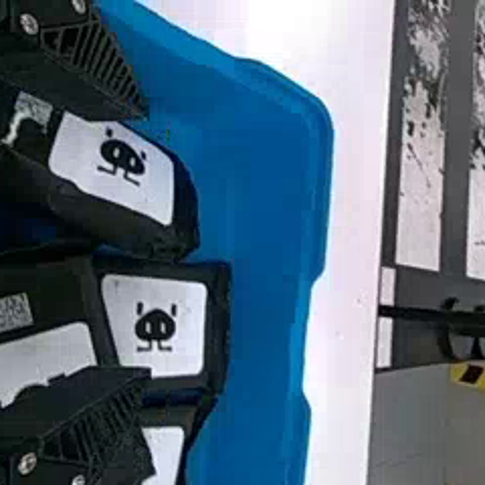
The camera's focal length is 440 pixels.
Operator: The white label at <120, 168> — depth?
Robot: 8.8 inches
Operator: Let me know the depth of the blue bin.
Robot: 11.7 inches
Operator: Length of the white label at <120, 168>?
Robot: 2.5 inches
